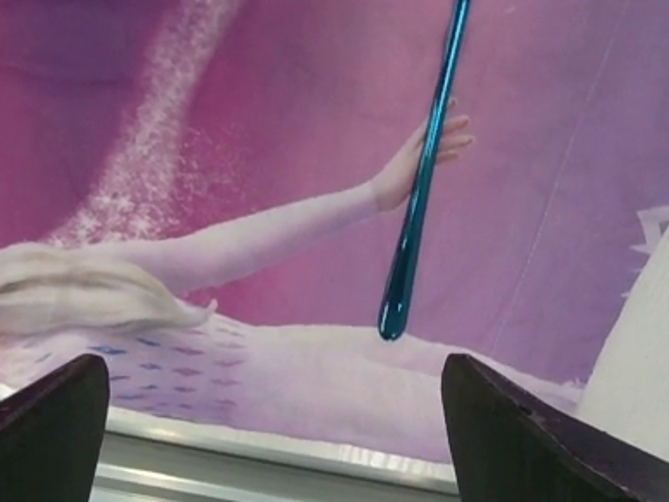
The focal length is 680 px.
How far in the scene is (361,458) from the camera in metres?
0.328

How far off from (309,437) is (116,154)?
158mm

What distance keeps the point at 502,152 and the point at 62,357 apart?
0.684 feet

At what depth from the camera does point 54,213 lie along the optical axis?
0.873 ft

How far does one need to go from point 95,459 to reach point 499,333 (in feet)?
0.648

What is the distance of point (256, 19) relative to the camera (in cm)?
23.0

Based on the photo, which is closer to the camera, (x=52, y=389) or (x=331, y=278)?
(x=52, y=389)

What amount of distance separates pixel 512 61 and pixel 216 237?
12.9cm

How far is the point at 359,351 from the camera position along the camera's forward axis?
296 millimetres

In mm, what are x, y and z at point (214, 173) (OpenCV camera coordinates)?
(-46, -30, 259)

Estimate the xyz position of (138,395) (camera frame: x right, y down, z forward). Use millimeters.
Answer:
(-92, 68, 309)

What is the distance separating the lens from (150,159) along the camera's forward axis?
0.839 ft

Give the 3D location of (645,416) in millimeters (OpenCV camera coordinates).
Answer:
(142, 76, 314)

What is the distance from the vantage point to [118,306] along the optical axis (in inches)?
11.30

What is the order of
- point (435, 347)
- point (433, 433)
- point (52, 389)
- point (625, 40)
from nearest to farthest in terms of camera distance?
point (52, 389) < point (625, 40) < point (435, 347) < point (433, 433)

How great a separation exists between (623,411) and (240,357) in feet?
0.575

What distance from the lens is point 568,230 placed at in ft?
0.880

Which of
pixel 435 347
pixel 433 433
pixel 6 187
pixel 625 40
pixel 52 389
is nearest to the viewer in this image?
pixel 52 389

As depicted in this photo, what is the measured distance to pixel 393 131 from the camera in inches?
9.86

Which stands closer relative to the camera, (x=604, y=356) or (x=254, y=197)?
(x=254, y=197)

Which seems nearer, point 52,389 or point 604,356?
point 52,389

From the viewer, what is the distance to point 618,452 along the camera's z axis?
0.307 ft

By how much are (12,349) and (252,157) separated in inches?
5.75
